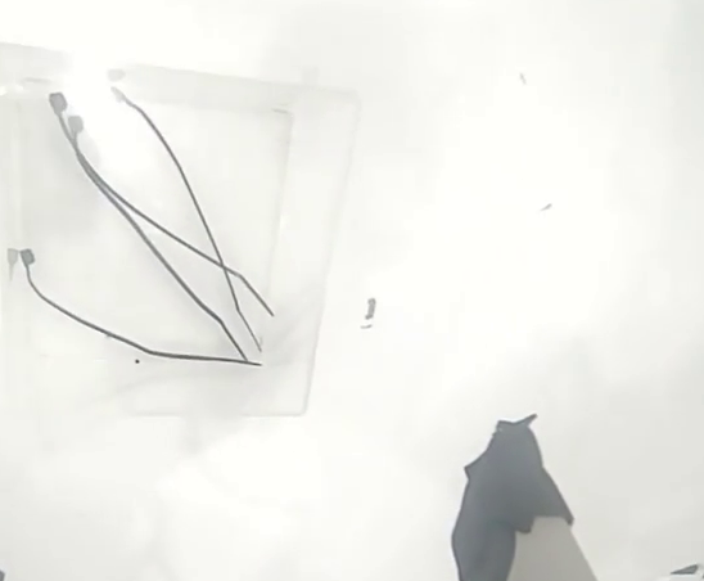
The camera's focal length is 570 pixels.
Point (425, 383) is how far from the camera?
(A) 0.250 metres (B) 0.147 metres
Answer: A
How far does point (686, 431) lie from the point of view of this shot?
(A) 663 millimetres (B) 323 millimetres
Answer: B
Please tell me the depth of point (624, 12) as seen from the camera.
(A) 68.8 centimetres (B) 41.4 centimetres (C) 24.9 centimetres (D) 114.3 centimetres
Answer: C
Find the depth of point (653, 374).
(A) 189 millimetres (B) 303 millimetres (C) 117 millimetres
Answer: B
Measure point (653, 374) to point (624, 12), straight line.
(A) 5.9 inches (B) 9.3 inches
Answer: A
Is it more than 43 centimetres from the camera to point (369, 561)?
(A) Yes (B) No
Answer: B
